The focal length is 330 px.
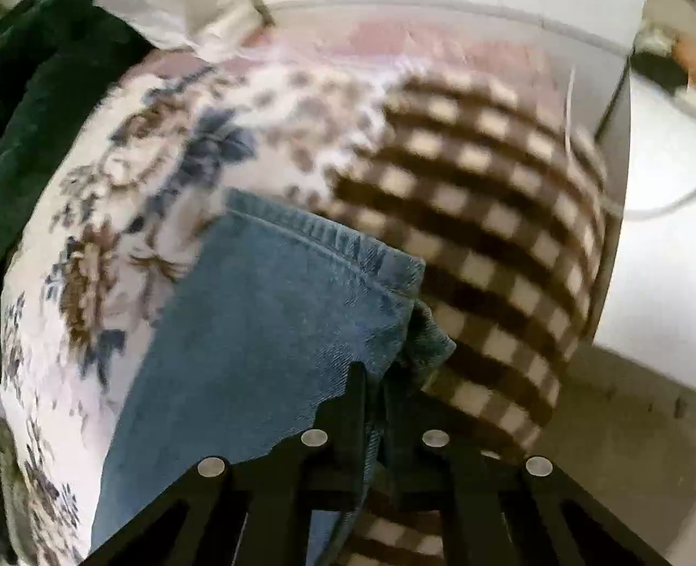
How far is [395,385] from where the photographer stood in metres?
0.106

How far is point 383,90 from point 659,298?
0.231 meters

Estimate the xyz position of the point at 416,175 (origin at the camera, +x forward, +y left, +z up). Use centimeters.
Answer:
(17.8, -3.8, 6.1)

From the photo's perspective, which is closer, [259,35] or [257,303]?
[257,303]

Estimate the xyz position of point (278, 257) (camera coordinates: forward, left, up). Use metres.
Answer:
(0.174, 0.037, 0.013)

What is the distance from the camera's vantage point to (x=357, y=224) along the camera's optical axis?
183mm

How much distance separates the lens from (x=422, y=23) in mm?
262

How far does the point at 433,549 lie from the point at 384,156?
0.766 feet

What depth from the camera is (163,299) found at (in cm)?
23.1

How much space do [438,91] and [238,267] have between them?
0.545ft

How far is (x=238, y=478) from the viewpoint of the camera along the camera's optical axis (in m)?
0.066

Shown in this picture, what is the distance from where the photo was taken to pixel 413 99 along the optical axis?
0.191 m

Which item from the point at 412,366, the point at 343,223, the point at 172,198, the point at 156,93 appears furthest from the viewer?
the point at 156,93

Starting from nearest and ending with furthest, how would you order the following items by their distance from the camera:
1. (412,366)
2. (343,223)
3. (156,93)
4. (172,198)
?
1. (412,366)
2. (343,223)
3. (172,198)
4. (156,93)

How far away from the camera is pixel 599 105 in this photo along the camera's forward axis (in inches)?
9.03

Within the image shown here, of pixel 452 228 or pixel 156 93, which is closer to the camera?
pixel 452 228

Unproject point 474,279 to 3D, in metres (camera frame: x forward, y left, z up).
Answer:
(0.157, -0.063, 0.002)

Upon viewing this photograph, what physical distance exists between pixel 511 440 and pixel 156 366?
0.223 m

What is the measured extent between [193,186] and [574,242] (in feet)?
0.921

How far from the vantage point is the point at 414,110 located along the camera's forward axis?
0.618 feet

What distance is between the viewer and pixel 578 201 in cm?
15.6

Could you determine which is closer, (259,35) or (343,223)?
(343,223)

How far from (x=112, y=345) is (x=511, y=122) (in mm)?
358
